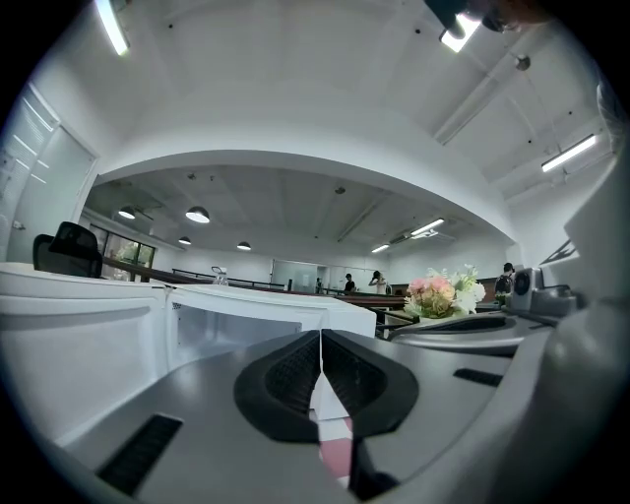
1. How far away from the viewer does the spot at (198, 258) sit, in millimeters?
4636 millimeters
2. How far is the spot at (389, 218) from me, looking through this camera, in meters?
4.137 meters
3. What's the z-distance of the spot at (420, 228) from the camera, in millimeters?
3598 millimeters
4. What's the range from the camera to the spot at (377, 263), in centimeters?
582.9 centimeters
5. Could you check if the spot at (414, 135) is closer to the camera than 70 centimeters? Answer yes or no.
no
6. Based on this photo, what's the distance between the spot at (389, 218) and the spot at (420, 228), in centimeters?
96.5 centimeters
